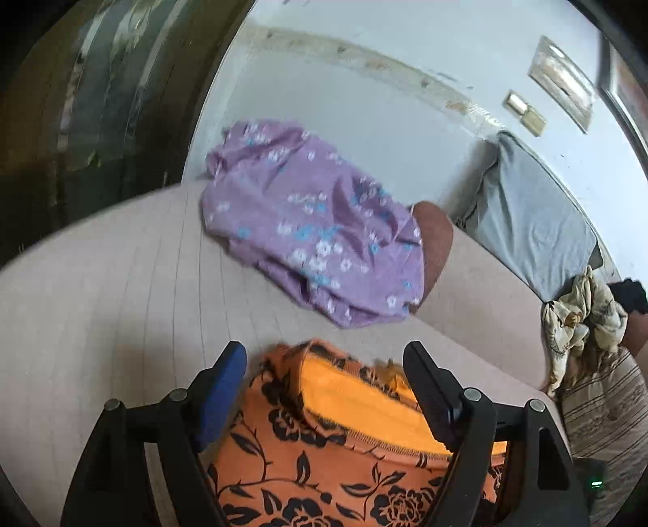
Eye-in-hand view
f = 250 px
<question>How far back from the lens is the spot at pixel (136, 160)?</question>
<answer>59.5cm.</answer>
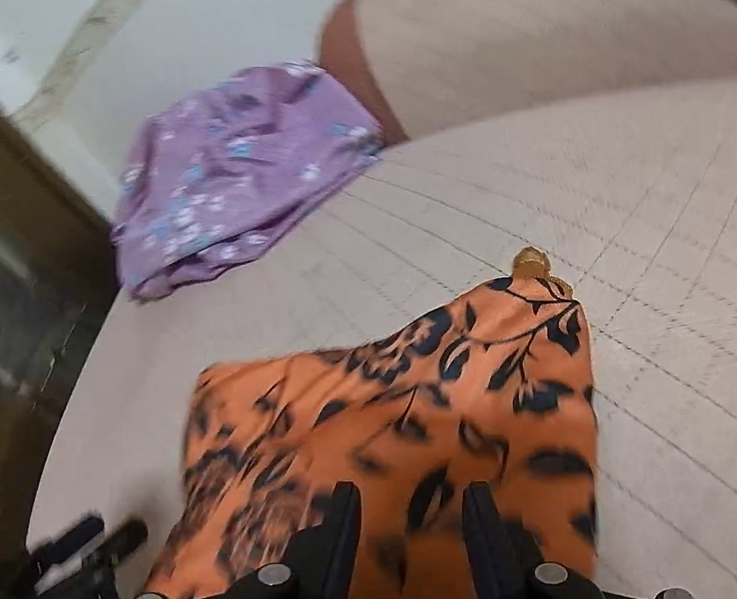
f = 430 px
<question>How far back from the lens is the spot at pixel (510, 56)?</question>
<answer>47.1cm.</answer>
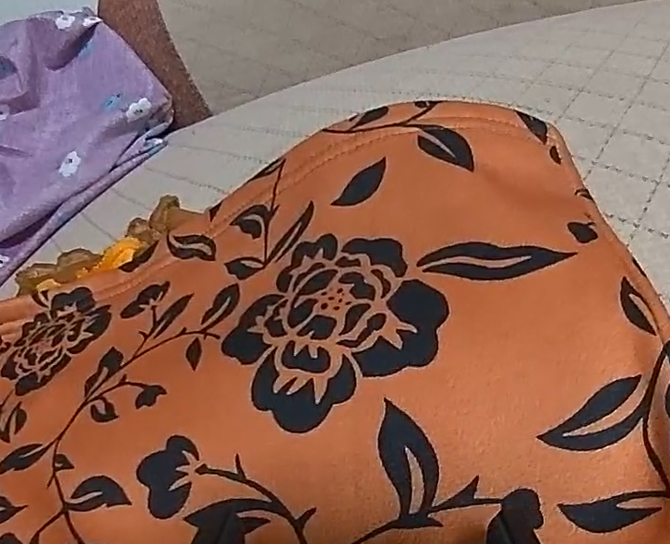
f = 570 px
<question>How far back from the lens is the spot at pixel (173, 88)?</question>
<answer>53.0cm.</answer>
